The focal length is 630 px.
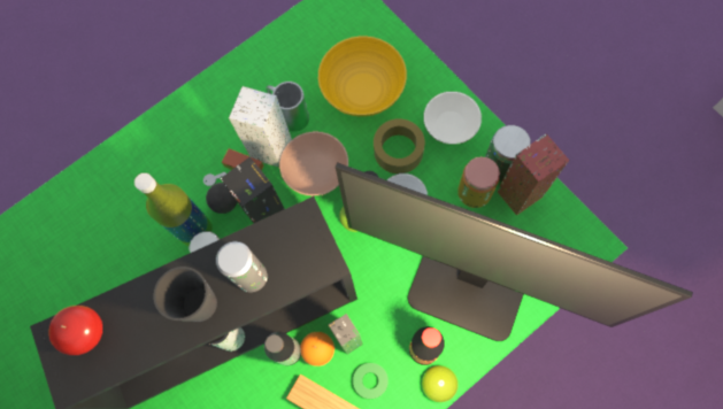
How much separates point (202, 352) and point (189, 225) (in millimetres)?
257

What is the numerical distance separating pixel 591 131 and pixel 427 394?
1293 mm

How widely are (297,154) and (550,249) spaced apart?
2.218ft

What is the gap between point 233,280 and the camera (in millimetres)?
962

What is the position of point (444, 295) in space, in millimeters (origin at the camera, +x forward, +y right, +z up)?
(1292, 169, -187)

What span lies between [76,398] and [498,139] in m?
0.888

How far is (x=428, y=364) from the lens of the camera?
124.9 cm

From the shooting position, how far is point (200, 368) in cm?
125.9

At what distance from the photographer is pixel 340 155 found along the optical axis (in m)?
1.383

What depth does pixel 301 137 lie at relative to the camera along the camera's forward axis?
1.383 metres

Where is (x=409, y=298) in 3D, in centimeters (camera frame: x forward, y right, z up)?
(129.3, 9.9, -19.2)

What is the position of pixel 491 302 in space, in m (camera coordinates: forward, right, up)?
(1.283, 0.264, -0.200)

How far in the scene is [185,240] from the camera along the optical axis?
130.6cm

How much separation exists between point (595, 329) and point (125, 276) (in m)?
1.374

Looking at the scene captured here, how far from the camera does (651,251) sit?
78.91 inches

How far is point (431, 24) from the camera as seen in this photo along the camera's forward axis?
2294 millimetres

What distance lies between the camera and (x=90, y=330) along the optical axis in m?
0.987
